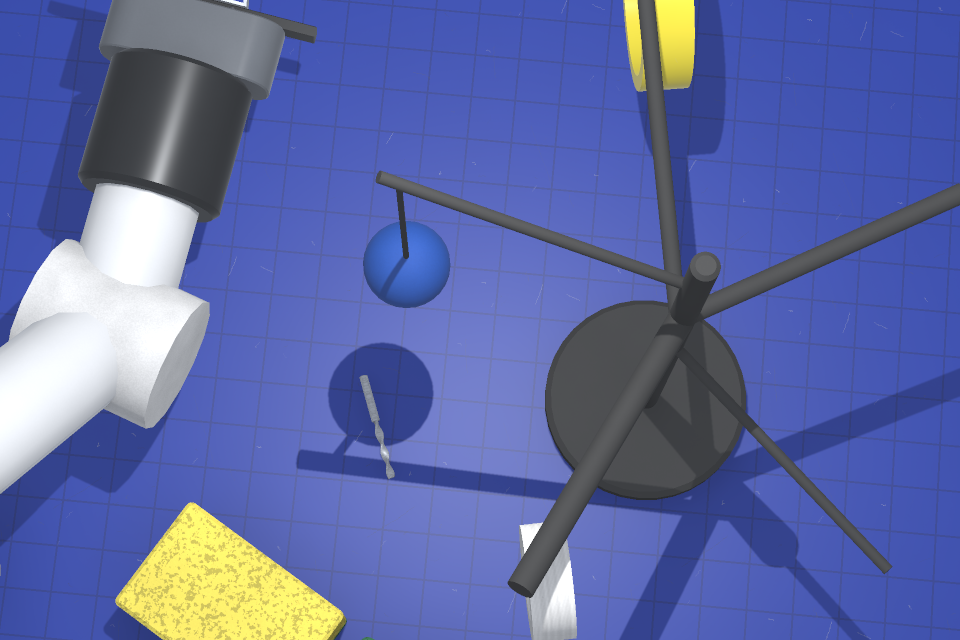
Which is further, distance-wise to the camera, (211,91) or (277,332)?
(277,332)

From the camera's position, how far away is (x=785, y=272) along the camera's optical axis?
0.978 meters

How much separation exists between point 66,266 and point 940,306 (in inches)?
18.49

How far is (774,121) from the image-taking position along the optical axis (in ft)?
4.021

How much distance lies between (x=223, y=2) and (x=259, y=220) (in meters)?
0.136

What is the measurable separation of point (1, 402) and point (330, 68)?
12.30 inches

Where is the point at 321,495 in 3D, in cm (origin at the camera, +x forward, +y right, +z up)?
(117.9, -8.5, -9.4)

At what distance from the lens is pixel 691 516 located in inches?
46.39

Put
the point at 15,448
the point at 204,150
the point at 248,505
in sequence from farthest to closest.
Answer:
the point at 248,505 → the point at 204,150 → the point at 15,448

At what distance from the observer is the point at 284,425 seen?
118.7 centimetres

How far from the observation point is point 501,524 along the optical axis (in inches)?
46.33

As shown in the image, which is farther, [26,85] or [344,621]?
[26,85]

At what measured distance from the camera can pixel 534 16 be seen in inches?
48.72

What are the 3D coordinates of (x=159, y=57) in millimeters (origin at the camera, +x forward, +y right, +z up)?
(1091, -158, 129)

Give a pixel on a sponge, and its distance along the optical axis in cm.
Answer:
(222, 589), 113.0 cm

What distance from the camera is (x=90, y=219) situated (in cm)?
109.8

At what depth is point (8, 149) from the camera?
1219 millimetres

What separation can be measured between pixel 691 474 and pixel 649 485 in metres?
0.023
